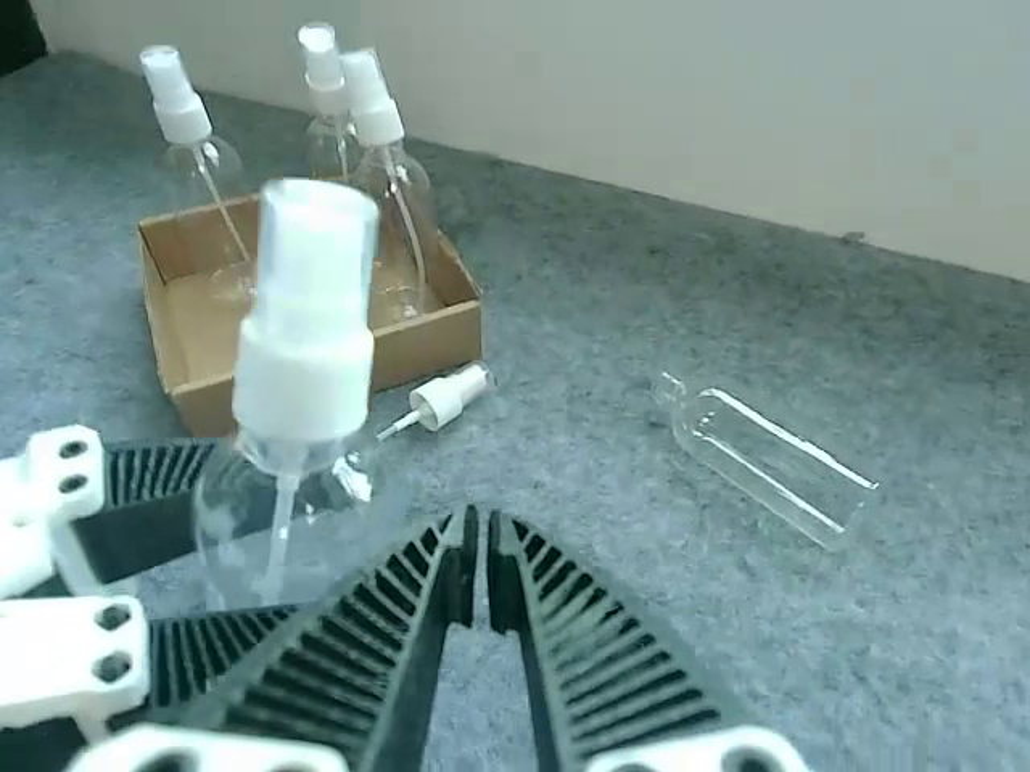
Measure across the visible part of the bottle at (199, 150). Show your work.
Actual span ≈ 14.1 cm
Endpoints: (177, 50), (233, 301)
Span in pixels = sqrt((233 - 177)^2 + (301 - 50)^2) = 257 px
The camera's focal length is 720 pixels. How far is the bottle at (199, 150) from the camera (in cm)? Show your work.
Depth = focal length * actual span / span in pixels = 720 * 14.1 / 257 = 39.5 cm
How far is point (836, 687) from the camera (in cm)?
28.1
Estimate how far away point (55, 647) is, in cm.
12.0
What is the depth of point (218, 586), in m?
0.14
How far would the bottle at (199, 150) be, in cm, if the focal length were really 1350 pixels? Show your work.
Depth = focal length * actual span / span in pixels = 1350 * 14.1 / 257 = 74.1 cm
